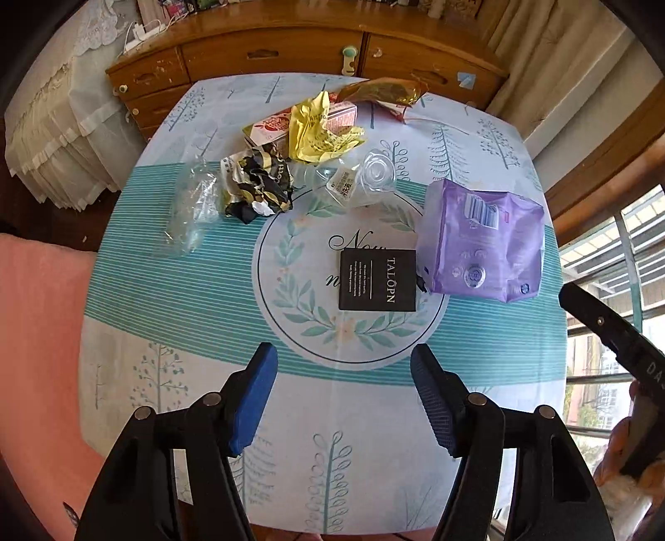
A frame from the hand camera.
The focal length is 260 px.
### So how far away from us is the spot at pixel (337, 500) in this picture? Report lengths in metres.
Roughly 0.190 m

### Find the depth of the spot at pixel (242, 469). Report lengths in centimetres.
Roughly 19.1 cm

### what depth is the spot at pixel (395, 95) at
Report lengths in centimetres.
Roughly 25.6 cm

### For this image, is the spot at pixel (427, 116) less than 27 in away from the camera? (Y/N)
Y

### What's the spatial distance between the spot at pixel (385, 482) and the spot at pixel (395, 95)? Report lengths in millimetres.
Roughly 447 mm

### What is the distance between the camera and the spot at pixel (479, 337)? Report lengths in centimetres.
Roughly 24.6 cm

